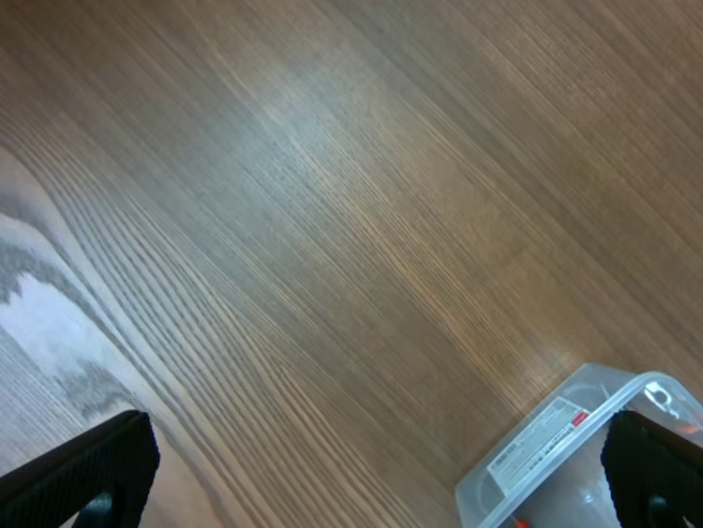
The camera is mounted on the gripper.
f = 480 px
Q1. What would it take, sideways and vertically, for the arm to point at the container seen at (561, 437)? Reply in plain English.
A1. It needs 0.117 m to the right and 0.168 m down.

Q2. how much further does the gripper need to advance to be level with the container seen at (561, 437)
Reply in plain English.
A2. Close to 0.161 m.

